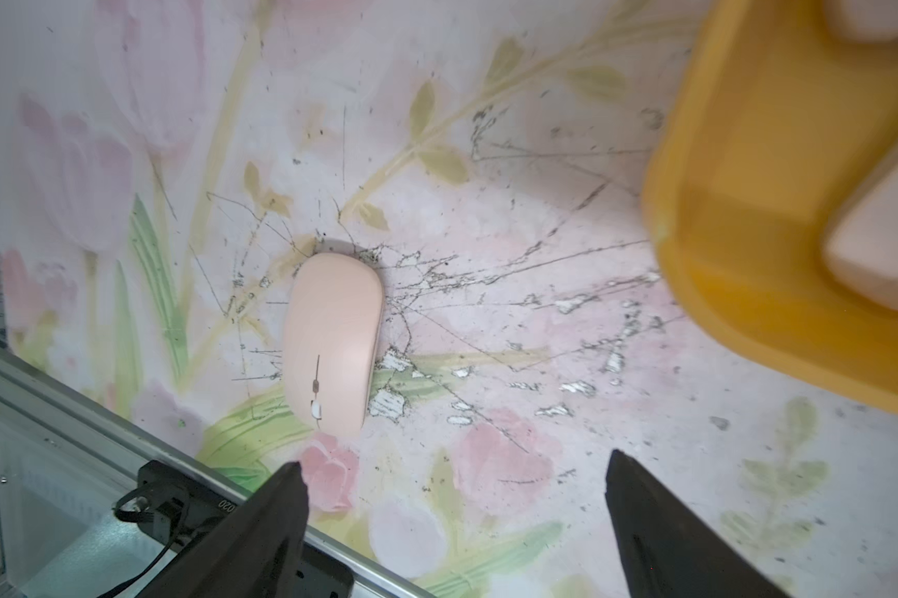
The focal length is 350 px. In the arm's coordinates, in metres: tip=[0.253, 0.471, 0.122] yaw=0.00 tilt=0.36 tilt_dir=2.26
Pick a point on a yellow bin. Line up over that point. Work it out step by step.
Yellow bin: pixel (796, 105)
Spot straight below the gripper: (500, 344)
Offset right in the image ≈ 0.116 m
Offset up in the image ≈ 0.108 m
Image right, in the arm's axes = (cos(yaw), sin(yaw)) = (cos(0.00), sin(0.00)) = (1.000, 0.000)
Image up, in the arm's axes = (-sin(yaw), cos(yaw)) = (0.000, 1.000)
Move = offset right × image right + offset up × image up = 0.116 × (1.000, 0.000) + 0.108 × (0.000, 1.000) = (0.116, 0.108) m
Target = tip + move = (0.253, 0.471) + (0.116, 0.108) = (0.369, 0.579) m
Distance to move = √(0.116² + 0.108²) = 0.158 m
Lined up to begin with (within 0.02 m)? 0.158 ≥ 0.02, so no
